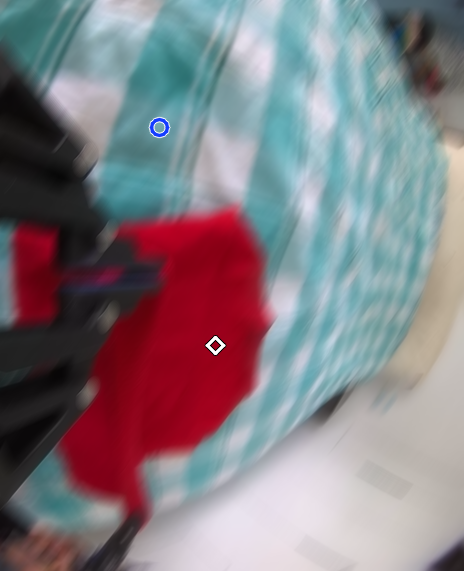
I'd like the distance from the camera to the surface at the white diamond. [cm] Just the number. 33.0
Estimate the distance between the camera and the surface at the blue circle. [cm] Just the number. 19.6
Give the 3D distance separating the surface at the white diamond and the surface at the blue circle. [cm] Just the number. 27.7
